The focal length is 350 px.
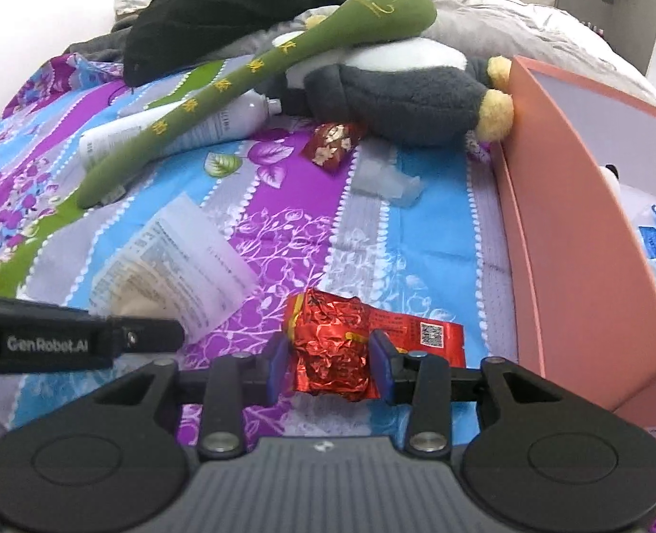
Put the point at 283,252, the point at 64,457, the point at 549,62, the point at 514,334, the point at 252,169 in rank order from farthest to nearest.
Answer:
the point at 549,62 → the point at 252,169 → the point at 283,252 → the point at 514,334 → the point at 64,457

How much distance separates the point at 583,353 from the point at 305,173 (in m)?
0.27

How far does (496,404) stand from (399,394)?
0.03 m

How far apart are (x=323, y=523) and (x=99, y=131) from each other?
1.361ft

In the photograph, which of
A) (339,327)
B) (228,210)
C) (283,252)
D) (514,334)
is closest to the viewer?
(339,327)

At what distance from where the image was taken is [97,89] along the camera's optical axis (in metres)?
0.51

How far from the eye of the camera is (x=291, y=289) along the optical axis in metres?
0.23

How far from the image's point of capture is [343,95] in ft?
1.06

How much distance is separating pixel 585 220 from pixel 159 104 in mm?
507

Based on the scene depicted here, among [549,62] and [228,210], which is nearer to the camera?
[228,210]

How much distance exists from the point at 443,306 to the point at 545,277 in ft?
0.22

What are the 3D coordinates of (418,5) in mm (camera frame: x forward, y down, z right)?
(293, -278, 97)

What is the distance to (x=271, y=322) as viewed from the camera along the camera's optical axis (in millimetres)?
214

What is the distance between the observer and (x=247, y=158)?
339 mm

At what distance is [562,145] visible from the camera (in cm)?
17.2

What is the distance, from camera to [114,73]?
546 mm

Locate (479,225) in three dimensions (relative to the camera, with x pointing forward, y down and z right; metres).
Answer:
(0.276, -0.034, 0.127)

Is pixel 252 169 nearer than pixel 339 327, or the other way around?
pixel 339 327

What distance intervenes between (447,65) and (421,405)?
0.33 meters

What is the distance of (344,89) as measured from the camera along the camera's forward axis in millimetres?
322

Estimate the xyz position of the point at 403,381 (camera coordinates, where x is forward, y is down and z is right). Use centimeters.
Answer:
(9.4, 3.2, 2.1)

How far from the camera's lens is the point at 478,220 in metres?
0.28

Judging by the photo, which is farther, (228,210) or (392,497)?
(228,210)
